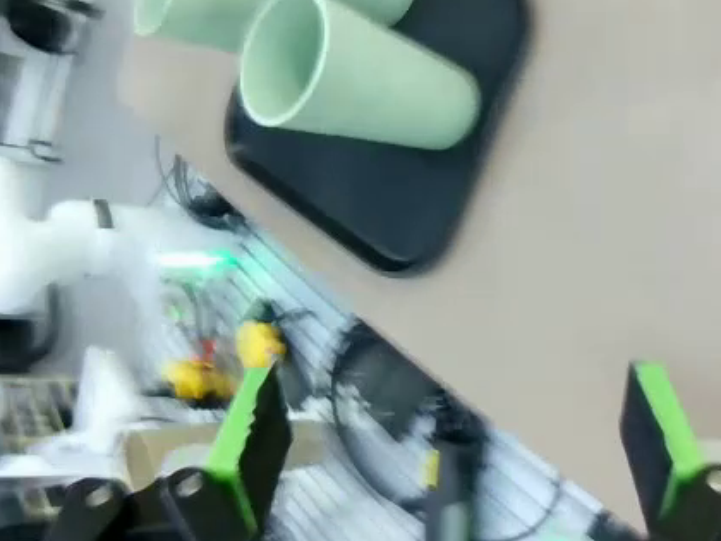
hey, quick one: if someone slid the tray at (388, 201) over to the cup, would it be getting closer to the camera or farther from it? Closer.
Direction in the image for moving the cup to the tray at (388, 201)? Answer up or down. Down.
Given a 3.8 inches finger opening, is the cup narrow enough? Yep.
